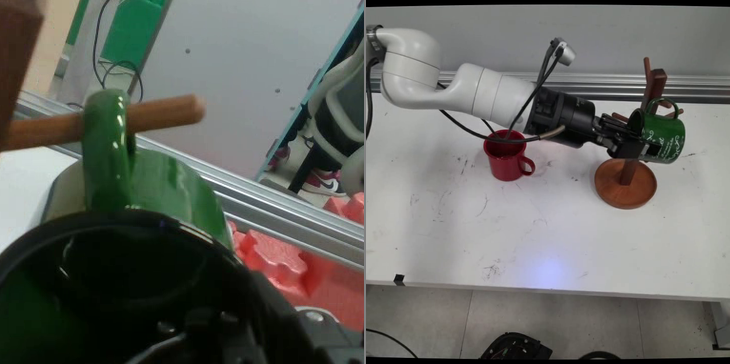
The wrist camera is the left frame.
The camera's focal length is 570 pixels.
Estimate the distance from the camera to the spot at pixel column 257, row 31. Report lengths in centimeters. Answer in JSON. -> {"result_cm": 104.6}
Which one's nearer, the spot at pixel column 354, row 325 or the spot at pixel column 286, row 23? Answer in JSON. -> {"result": "spot at pixel column 286, row 23"}
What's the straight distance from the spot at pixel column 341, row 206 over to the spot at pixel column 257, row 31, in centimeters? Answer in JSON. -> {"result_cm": 39.3}
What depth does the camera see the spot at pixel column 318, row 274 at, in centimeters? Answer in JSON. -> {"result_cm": 114.7}
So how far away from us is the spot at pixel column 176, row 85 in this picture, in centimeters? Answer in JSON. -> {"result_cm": 110.4}
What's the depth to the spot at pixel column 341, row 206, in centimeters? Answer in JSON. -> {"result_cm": 118.4}
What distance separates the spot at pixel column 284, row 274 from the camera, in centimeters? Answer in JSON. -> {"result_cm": 114.5}
